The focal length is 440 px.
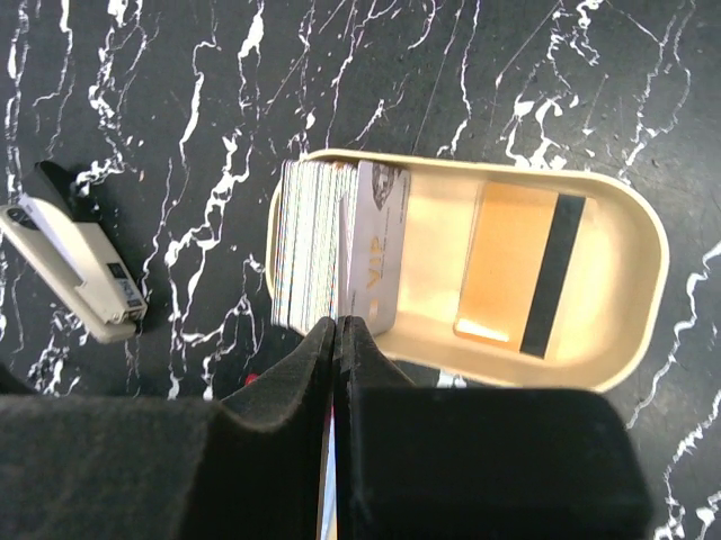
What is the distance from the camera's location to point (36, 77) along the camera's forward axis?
0.360 metres

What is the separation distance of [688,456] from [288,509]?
24.1 cm

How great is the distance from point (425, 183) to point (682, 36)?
0.439 feet

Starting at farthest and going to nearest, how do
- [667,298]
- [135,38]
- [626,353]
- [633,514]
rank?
[135,38], [667,298], [626,353], [633,514]

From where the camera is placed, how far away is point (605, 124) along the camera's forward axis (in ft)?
0.707

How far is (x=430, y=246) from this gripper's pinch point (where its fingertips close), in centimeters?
11.7

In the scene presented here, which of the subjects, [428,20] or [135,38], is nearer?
[428,20]

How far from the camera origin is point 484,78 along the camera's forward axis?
0.765ft

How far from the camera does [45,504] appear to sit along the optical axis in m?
0.028

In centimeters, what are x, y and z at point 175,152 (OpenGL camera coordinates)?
(-13.4, 8.8, -31.6)

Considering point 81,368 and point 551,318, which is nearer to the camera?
point 551,318

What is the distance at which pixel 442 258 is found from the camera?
0.820ft

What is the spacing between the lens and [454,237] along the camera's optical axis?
0.246m

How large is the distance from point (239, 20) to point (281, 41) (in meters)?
0.035

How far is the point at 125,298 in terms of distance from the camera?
1.080 ft

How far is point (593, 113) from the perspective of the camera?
0.217 metres

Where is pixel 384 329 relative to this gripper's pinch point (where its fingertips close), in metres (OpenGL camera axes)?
(0.021, -0.014, -0.098)

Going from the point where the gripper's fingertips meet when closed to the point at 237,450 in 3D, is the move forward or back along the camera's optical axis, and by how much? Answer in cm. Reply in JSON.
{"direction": "back", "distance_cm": 10.7}

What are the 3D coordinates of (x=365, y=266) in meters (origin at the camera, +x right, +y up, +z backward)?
(0.002, 0.004, -0.212)

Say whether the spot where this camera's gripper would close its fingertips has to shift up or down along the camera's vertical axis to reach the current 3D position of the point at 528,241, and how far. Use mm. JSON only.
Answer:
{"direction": "up", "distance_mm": 34}

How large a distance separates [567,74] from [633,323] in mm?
125

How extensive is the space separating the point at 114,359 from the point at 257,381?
34.1 centimetres

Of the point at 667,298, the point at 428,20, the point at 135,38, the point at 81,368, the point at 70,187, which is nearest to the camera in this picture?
the point at 667,298

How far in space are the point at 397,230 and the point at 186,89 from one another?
186 mm

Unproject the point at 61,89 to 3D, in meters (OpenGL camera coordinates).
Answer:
(-0.241, 0.148, -0.351)

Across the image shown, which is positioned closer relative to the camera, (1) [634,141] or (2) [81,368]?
(1) [634,141]

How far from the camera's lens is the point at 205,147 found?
1.004 ft
